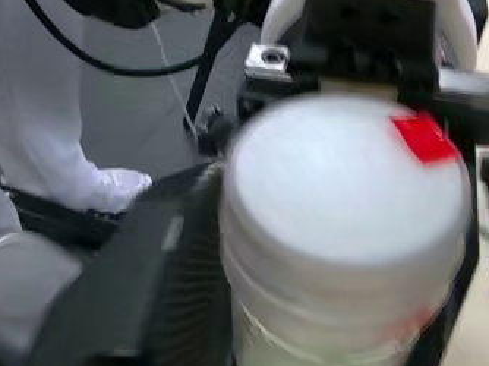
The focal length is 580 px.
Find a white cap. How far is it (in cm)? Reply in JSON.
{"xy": [341, 227], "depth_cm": 8.3}
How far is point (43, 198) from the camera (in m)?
1.133
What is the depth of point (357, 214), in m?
0.085
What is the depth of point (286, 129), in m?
0.098
